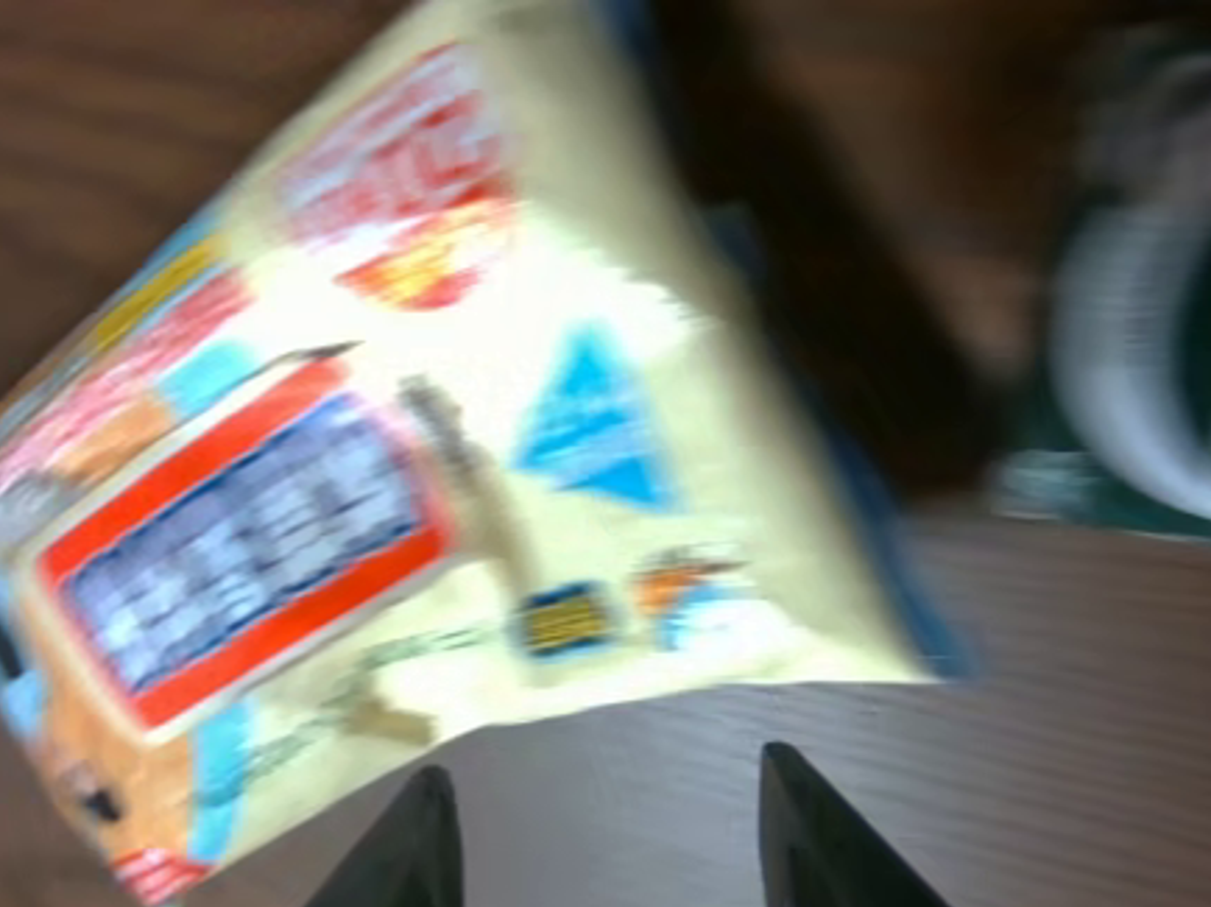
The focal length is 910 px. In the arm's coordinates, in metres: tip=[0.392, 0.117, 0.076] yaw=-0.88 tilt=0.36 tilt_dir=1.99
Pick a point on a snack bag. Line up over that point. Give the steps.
Snack bag: pixel (400, 492)
Spot straight below the gripper: (696, 621)
Offset right in the picture ≈ -0.051 m
Offset up in the picture ≈ 0.015 m
Picture right, in the arm's axes = (cos(yaw), sin(yaw)) = (cos(-0.88), sin(-0.88)) = (0.637, -0.771)
Picture up, in the arm's axes = (-sin(yaw), cos(yaw)) = (0.771, 0.637)
Move = offset right · picture right + offset up · picture up = -0.051 · (0.637, -0.771) + 0.015 · (0.771, 0.637) = (-0.021, 0.049) m
Goal = tip + move = (0.392, 0.117) + (-0.021, 0.049) = (0.371, 0.166) m
Distance to move = √((-0.021)² + 0.049²) = 0.053 m
Lined up before the move (within 0.02 m)? 0.053 ≥ 0.02, so no
